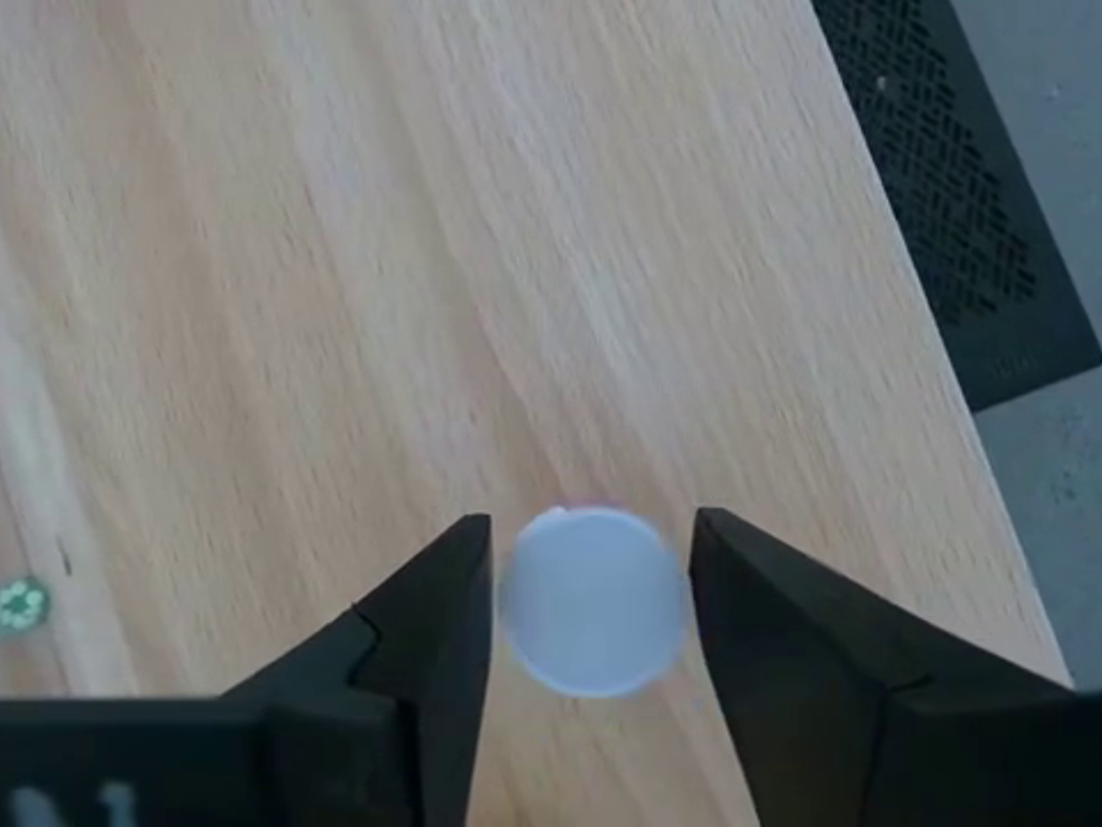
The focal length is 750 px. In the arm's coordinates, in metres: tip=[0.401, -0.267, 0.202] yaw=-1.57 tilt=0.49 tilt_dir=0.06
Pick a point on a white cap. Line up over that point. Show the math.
White cap: pixel (586, 603)
Spot straight below the gripper: (590, 543)
Gap right in the picture ~ -0.001 m
Gap up in the picture ~ -0.006 m
Picture right, in the arm's axes = (cos(yaw), sin(yaw)) = (cos(-1.57), sin(-1.57)) = (0.001, -1.000)
Picture up, in the arm's axes = (-sin(yaw), cos(yaw)) = (1.000, 0.001)
Move = gap right * picture right + gap up * picture up = -0.001 * (0.001, -1.000) + (-0.006) * (1.000, 0.001) = (-0.006, 0.001) m
Goal = tip + move = (0.401, -0.267) + (-0.006, 0.001) = (0.395, -0.266) m
Length of the move = sqrt((-0.006)**2 + 0.001**2) = 0.006 m
Lined up before moving (within 0.02 m)? 0.006 < 0.02, so yes
